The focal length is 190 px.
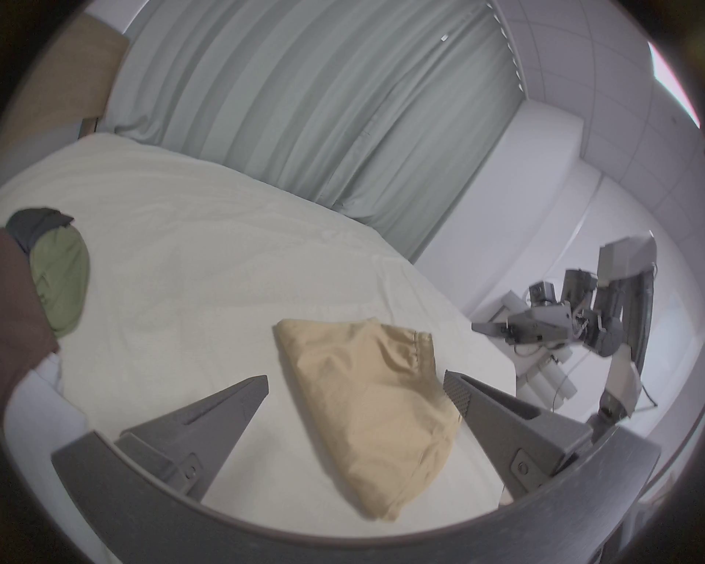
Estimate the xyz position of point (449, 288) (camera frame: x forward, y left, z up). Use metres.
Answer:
(2.030, -1.112, -0.066)

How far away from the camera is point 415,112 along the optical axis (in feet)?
3.303

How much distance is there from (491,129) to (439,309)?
81.71 inches

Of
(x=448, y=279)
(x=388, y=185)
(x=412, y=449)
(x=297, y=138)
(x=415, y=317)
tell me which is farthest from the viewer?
(x=448, y=279)

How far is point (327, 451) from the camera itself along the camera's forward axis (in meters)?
0.160

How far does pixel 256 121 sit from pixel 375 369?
1.171 m

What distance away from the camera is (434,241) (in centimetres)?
204.4

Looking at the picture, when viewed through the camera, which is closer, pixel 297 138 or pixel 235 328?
pixel 235 328

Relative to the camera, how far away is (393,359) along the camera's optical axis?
29.0cm

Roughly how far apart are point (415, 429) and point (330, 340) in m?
0.162

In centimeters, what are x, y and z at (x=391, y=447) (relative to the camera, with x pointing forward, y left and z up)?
(16.0, -4.1, -17.4)

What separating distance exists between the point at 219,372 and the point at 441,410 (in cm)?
30.1

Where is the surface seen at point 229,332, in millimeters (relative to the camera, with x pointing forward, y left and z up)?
(205, 150, -61)

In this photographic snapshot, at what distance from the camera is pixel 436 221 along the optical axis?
1915mm

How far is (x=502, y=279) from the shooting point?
1.769 metres

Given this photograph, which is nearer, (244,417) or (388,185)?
(244,417)

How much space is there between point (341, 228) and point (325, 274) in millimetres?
572

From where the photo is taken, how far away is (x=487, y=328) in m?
0.252

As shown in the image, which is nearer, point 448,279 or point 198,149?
point 198,149

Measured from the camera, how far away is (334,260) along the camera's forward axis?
0.566 metres

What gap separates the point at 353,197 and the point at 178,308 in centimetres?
133.2

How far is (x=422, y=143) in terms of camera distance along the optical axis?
120.6 centimetres

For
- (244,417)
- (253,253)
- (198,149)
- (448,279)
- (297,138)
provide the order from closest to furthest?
(244,417), (253,253), (198,149), (297,138), (448,279)
